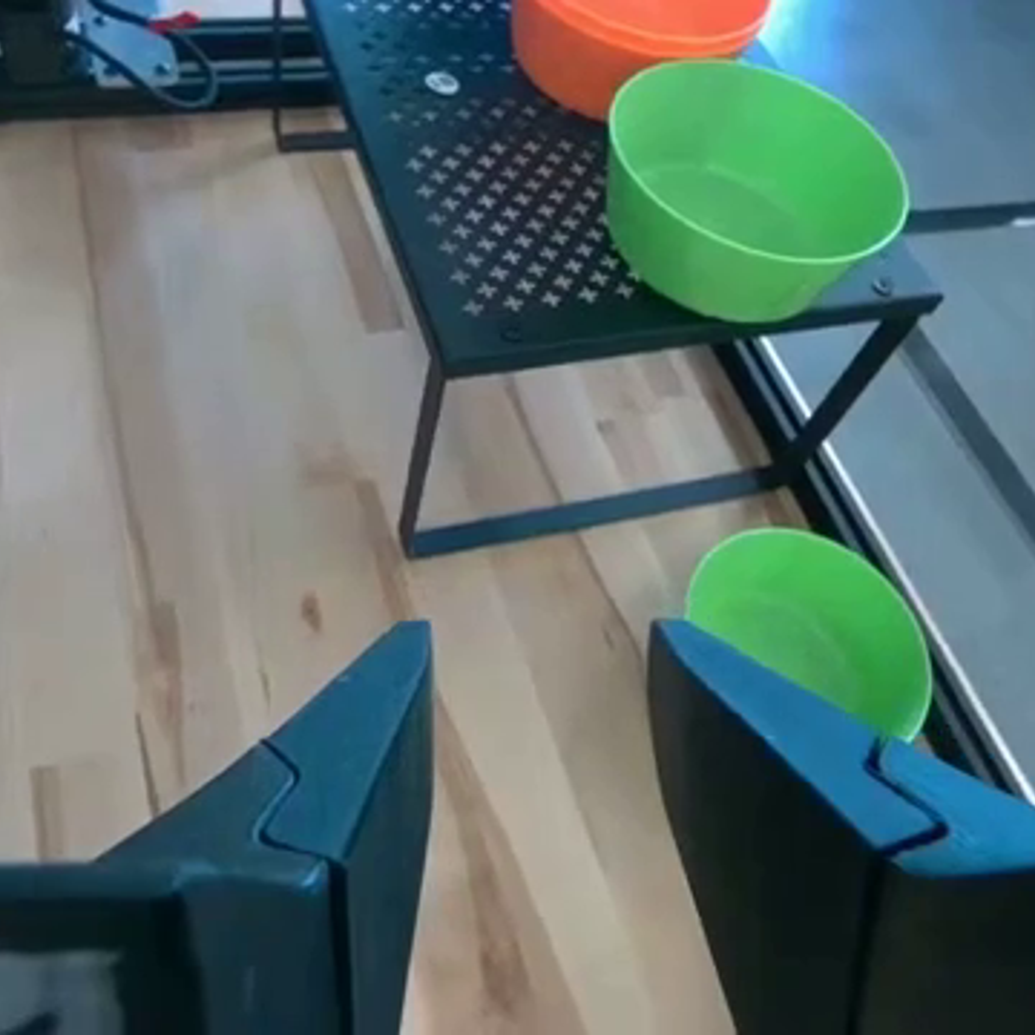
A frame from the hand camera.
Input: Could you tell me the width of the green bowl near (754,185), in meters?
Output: 0.116 meters
